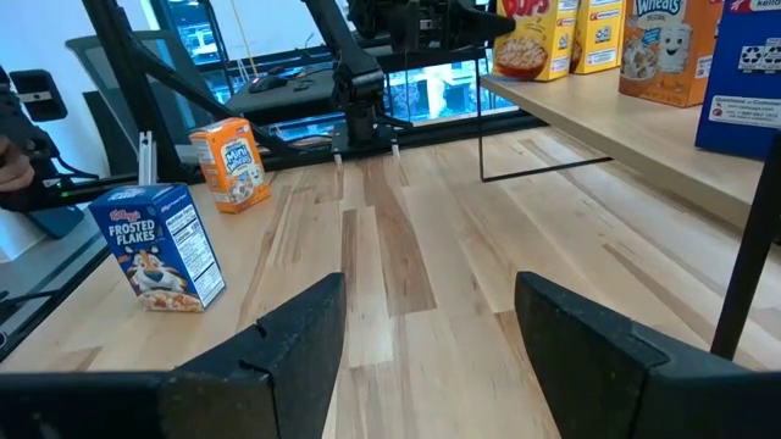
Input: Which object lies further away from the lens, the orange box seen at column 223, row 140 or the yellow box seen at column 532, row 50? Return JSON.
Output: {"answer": "orange box"}
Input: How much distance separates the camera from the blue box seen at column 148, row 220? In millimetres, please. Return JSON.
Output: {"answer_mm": 344}
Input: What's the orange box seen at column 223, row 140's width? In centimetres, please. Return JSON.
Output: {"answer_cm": 8.2}
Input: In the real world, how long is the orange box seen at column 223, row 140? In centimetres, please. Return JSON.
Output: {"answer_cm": 12.9}
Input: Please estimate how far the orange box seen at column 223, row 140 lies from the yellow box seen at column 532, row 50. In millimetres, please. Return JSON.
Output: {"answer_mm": 416}
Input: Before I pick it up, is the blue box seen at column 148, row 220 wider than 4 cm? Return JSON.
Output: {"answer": true}
